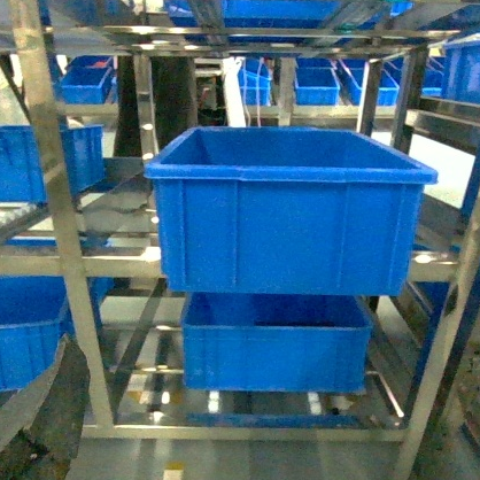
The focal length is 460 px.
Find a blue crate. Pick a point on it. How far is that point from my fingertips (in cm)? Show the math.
Where the fingertips would meet: pixel (283, 363), depth ~ 10.0 cm
Blue crate: pixel (268, 209), depth ~ 56.8 cm
Forward = object depth - fingertip depth = 56.8 - 10.0 = 46.8 cm
Right of the fingertips ~ 2.2 cm
Down from the fingertips ~ -8.3 cm
Distance = sqrt(forward**2 + right**2 + down**2) = sqrt(46.8**2 + 2.2**2 + (-8.3)**2) = 47.6 cm
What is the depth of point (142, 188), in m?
1.261
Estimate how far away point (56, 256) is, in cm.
75.2
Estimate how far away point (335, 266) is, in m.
0.601
